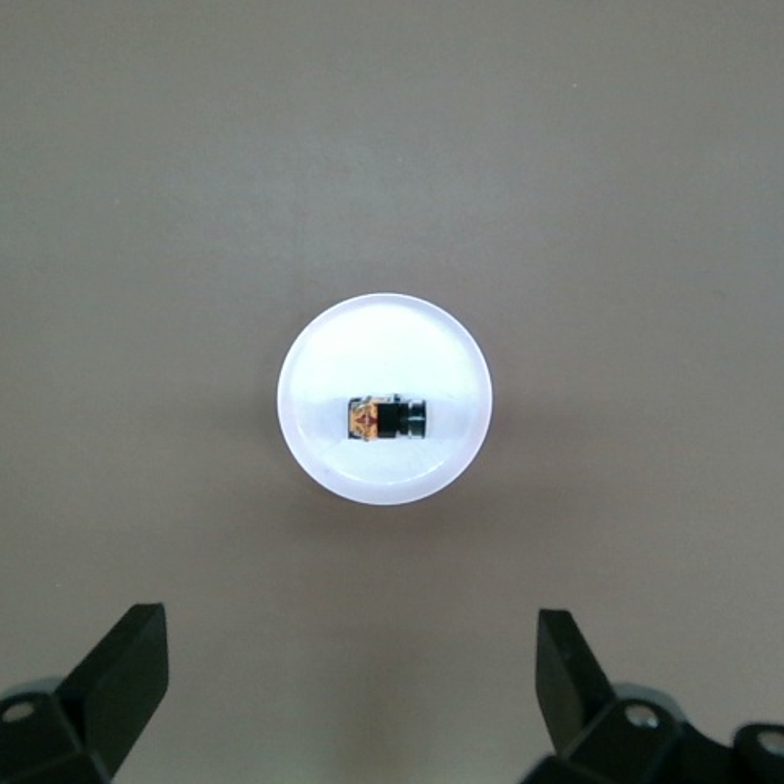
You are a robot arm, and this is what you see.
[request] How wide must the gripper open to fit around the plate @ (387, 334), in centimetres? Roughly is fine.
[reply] Roughly 19 cm
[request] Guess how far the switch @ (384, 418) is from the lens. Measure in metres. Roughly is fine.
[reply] Roughly 0.53 m
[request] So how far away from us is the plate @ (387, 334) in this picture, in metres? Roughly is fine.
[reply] Roughly 0.54 m
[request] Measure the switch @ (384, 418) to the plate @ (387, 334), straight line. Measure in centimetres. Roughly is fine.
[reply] Roughly 7 cm
